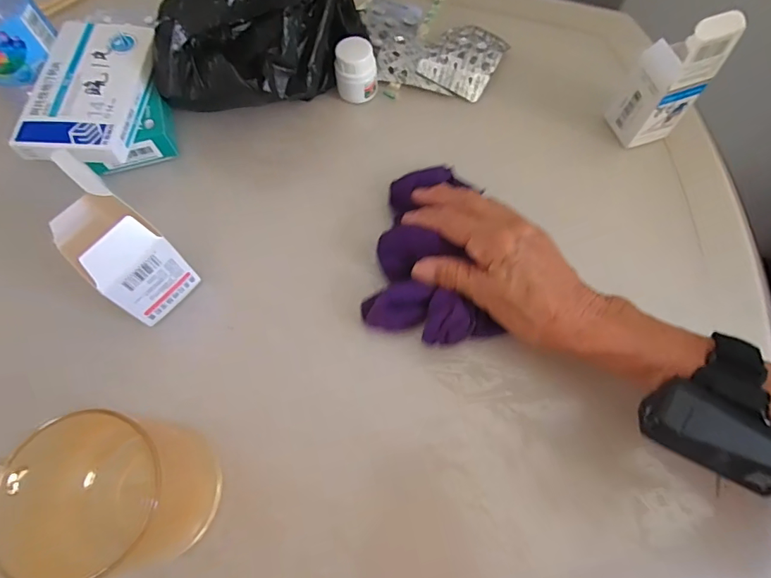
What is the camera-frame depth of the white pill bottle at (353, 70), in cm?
39.9
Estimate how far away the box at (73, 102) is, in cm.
36.7
